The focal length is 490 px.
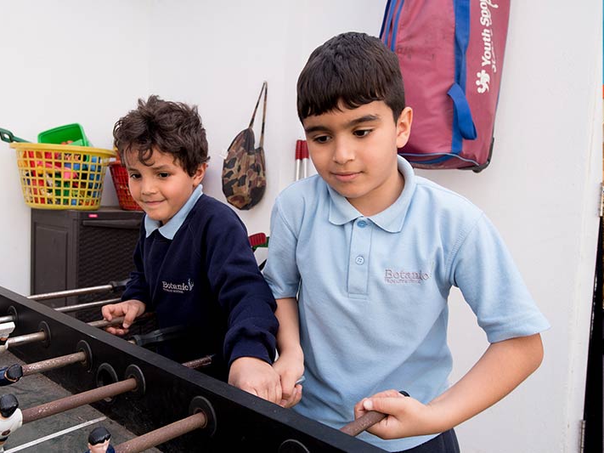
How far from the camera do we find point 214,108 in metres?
2.46

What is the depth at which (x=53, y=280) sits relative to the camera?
7.34 ft

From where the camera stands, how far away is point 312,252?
0.92 meters

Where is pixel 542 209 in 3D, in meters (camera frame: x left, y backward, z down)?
(-0.78, -1.61, -0.05)

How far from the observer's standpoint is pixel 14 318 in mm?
1001

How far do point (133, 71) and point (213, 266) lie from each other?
194 centimetres

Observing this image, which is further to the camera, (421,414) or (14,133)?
(14,133)

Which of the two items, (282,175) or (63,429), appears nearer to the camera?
(63,429)

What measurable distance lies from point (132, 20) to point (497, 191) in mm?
2075

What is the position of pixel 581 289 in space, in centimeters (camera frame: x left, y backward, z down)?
(-87, -156, 20)

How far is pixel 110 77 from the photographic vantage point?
2.58 meters

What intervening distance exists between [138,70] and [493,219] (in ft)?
6.64

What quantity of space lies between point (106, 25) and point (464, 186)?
1.97m

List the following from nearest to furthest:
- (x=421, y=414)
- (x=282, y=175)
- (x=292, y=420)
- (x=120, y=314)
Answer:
(x=292, y=420), (x=421, y=414), (x=120, y=314), (x=282, y=175)

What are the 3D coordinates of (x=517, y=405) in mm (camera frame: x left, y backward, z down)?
(-712, -1642, 591)

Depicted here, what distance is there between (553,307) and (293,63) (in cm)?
140

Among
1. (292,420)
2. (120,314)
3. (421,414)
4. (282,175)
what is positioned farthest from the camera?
(282,175)

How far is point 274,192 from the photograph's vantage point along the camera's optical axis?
7.31 ft

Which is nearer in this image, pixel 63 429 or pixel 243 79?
pixel 63 429

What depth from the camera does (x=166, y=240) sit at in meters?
1.30

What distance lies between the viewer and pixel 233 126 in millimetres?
2379

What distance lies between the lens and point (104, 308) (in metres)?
1.24

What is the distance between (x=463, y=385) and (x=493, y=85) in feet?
3.61
